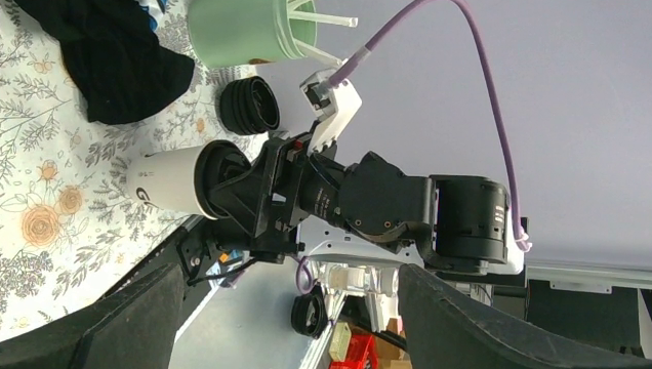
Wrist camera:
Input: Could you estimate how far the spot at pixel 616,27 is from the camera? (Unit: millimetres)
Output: about 687mm
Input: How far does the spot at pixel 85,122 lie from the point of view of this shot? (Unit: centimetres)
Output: about 46.3cm
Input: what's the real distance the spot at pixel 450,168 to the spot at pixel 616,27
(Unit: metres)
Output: about 0.333m
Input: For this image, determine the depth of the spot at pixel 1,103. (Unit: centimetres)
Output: about 37.8cm
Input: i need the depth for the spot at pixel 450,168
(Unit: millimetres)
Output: about 876mm
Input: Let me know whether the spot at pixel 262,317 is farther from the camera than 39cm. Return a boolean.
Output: true
